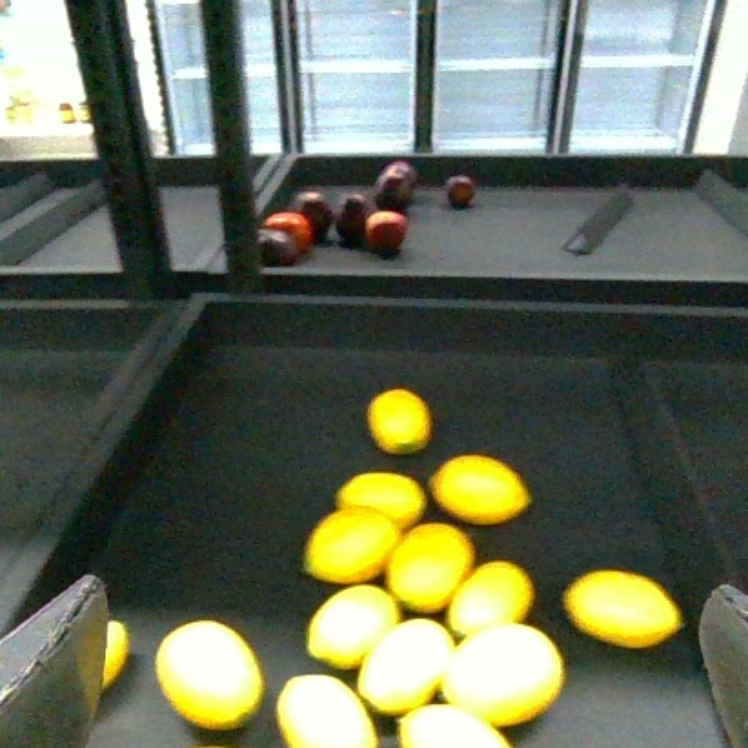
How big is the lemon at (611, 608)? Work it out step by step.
Actual size ≈ 8.5 cm
Edges: (565, 608), (677, 608)
Size in the image = 677 - 565 = 112 px
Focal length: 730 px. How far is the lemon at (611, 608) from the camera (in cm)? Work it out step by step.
Depth = focal length * actual size / size in the image = 730 * 8.5 / 112 = 55.4 cm
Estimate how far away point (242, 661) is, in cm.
51.2
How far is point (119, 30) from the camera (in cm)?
79.4
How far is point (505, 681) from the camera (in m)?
0.486
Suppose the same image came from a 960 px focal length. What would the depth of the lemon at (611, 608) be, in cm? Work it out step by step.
Depth = focal length * actual size / size in the image = 960 * 8.5 / 112 = 72.9 cm
